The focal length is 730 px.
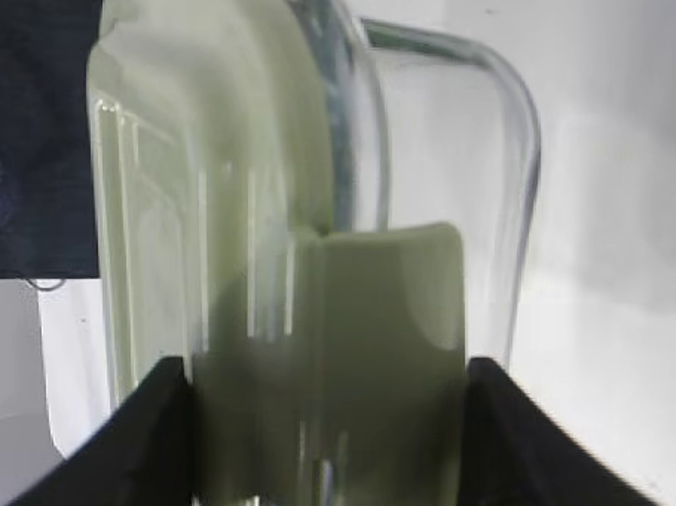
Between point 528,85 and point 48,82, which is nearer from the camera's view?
point 528,85

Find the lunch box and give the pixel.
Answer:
(446,144)

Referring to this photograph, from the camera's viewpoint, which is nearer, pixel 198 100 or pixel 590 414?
pixel 198 100

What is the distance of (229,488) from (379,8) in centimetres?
21.9

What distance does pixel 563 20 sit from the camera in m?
0.215

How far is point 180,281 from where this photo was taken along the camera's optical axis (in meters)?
0.126

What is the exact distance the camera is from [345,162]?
0.314 ft

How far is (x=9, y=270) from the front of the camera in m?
0.446

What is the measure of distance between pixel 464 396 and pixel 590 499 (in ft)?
0.100

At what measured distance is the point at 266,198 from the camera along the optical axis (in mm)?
96

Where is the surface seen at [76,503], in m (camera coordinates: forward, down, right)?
(0.076, 0.026, -0.027)

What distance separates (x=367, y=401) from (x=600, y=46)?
0.150 metres

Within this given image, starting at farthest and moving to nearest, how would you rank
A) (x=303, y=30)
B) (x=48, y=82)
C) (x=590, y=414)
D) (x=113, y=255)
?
1. (x=48, y=82)
2. (x=590, y=414)
3. (x=113, y=255)
4. (x=303, y=30)

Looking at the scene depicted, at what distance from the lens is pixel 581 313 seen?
0.724ft

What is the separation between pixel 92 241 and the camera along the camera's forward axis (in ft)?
1.548

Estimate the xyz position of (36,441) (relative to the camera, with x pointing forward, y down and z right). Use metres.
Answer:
(1.338, 0.345, -0.551)

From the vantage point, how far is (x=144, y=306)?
0.151 m

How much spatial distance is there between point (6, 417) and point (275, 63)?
4.679 feet
